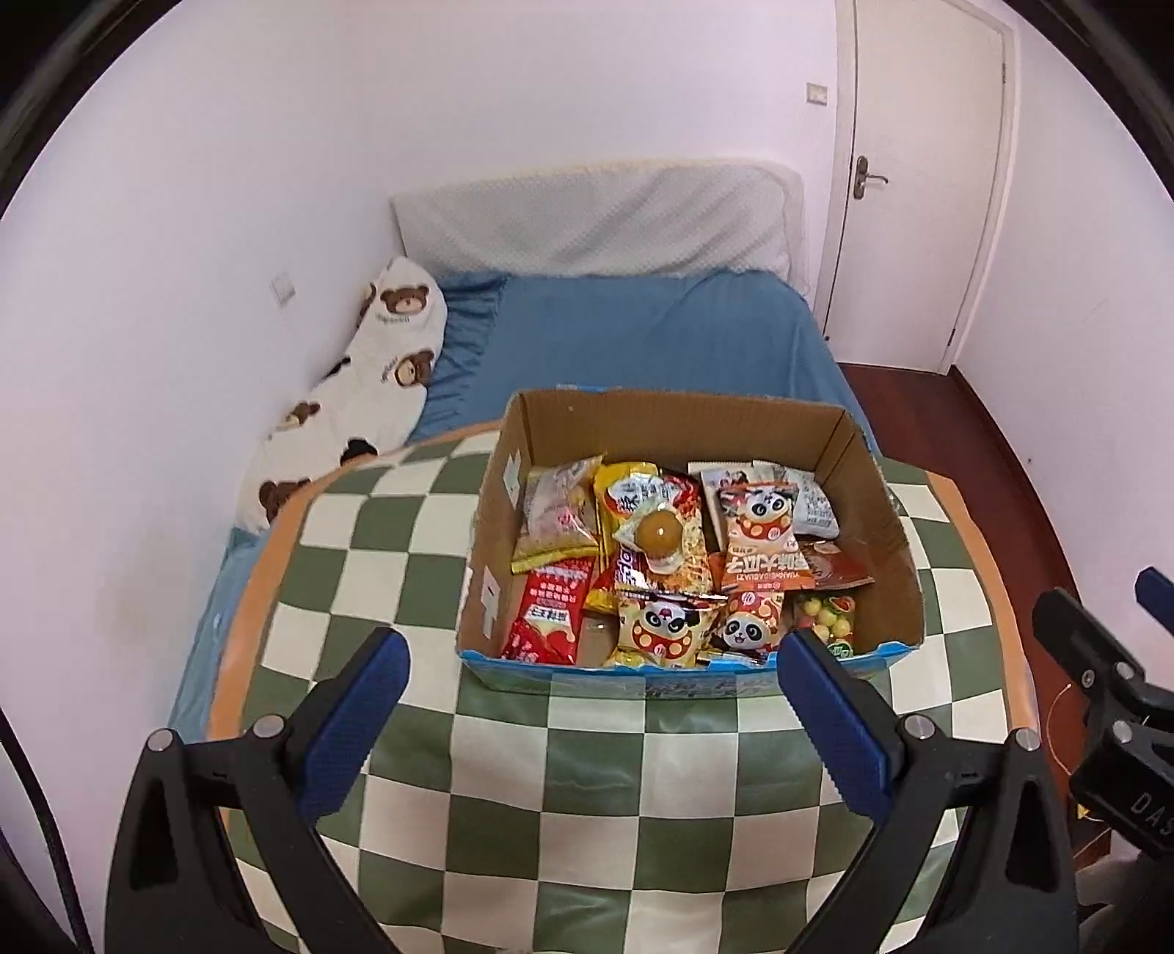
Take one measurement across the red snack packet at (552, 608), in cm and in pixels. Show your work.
Real size: about 5.2 cm
Edge pixels: (521, 602), (582, 614)
Size in the image = sqrt((582 - 521)^2 + (614 - 602)^2) = 62 px
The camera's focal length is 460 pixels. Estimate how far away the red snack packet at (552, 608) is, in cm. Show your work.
Depth = focal length * real size / size in the image = 460 * 5.2 / 62 = 38.6 cm
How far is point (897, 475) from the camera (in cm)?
49.4
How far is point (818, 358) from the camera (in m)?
1.094
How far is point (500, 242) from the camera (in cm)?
143.6
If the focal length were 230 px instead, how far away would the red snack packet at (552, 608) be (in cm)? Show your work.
Depth = focal length * real size / size in the image = 230 * 5.2 / 62 = 19.3 cm
